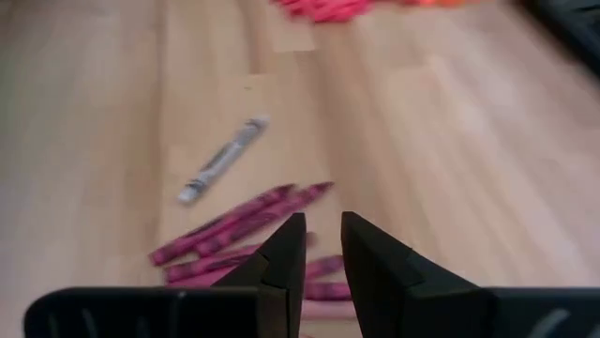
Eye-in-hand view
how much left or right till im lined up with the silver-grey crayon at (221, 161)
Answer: left: 6.3 centimeters
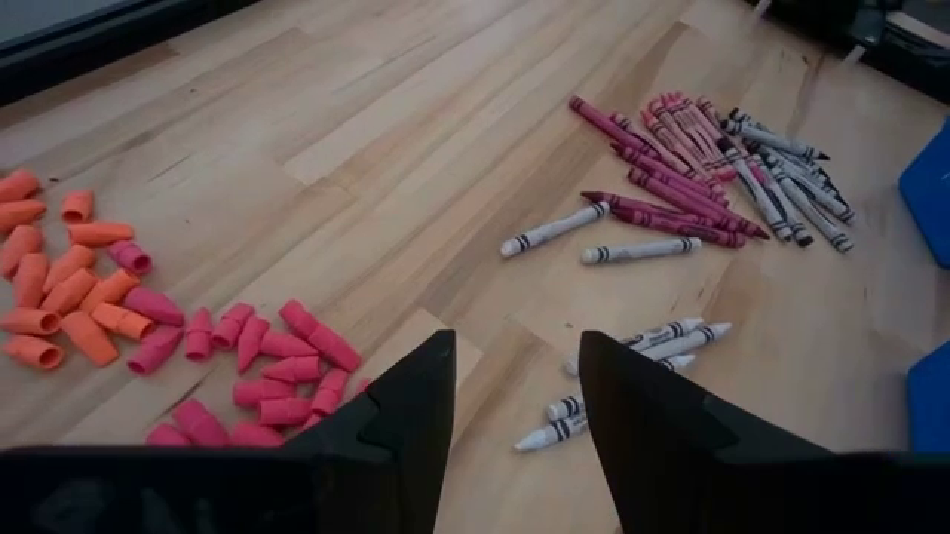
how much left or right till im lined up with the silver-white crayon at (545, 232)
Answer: right: 2.9 centimeters
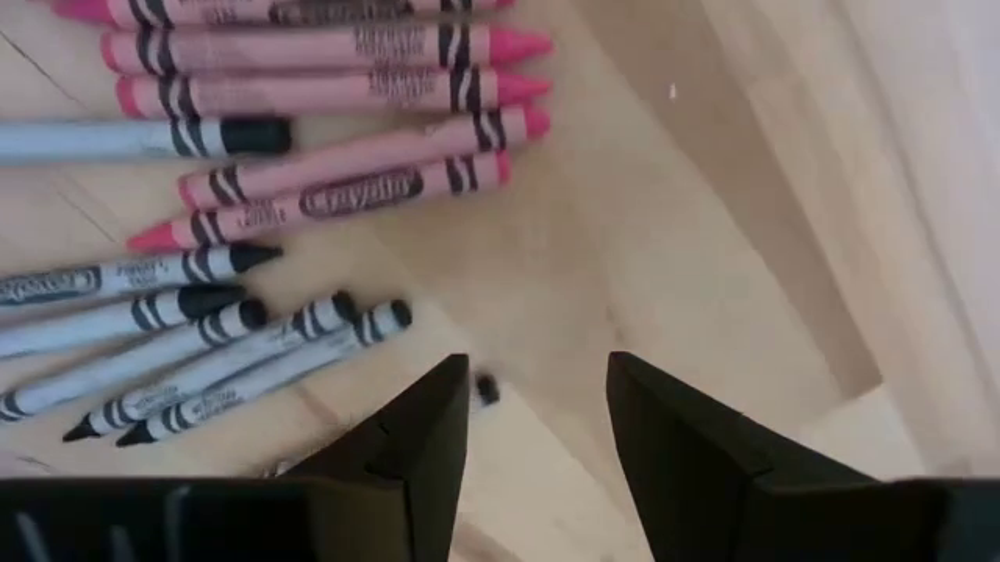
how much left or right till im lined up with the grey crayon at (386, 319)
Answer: left: 3.9 centimeters
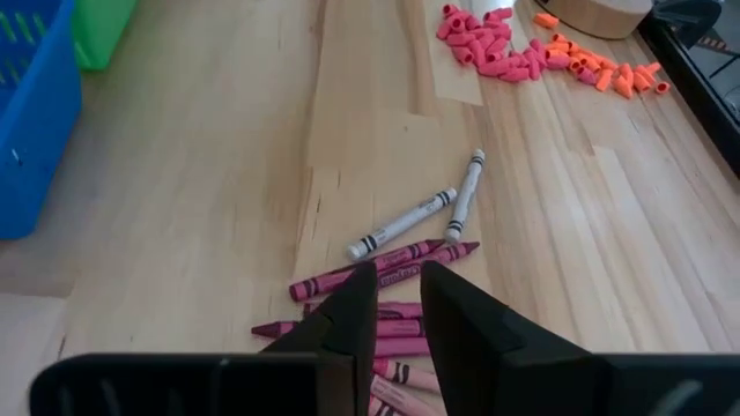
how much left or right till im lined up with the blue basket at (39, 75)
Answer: left: 14.1 centimeters
